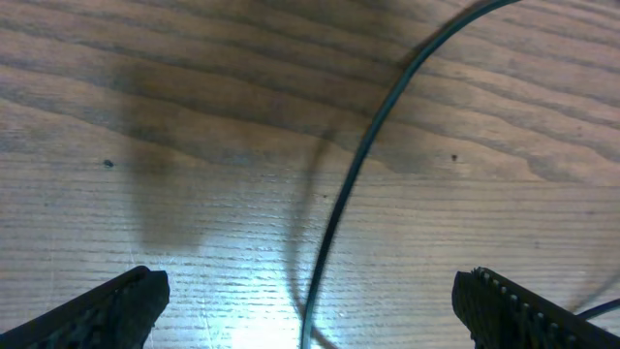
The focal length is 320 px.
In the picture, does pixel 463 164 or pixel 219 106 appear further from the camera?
pixel 463 164

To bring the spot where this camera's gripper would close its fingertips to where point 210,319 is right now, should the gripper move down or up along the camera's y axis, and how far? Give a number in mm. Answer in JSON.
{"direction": "down", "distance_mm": 33}

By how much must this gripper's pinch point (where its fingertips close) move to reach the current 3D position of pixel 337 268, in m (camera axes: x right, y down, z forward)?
(0.013, 0.012, 0.058)

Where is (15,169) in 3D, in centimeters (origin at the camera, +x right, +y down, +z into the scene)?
(-11.5, -0.2, 12.1)

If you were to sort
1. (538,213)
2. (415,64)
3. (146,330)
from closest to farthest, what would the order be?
(146,330) → (415,64) → (538,213)

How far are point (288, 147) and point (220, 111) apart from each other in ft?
0.107

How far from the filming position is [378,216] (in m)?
0.153

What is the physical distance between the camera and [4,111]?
11.8 centimetres

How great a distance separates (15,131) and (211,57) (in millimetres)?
79

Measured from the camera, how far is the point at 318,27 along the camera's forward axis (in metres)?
0.136

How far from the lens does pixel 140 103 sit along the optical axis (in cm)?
12.7

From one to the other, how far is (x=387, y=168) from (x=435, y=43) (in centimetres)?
6.2

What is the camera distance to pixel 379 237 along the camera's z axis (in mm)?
155

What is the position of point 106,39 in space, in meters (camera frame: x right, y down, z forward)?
(-0.080, -0.053, 0.121)

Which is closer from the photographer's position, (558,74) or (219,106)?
(219,106)

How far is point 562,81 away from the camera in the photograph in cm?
16.4

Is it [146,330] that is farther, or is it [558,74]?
[558,74]

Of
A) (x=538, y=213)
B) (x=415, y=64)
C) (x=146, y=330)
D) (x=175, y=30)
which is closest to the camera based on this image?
(x=146, y=330)

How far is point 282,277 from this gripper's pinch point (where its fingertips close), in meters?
0.056

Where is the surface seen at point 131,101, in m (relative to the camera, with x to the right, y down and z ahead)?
(-0.073, -0.030, 0.126)

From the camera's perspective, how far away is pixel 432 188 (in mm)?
157

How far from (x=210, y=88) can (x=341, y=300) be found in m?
0.116

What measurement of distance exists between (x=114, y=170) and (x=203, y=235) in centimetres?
4.5

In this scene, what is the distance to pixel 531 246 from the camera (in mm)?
174

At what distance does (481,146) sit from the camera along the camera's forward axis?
0.159 metres

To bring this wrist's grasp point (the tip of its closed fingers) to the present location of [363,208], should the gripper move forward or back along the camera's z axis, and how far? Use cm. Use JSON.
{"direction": "forward", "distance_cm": 5.6}

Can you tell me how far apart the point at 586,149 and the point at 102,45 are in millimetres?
242
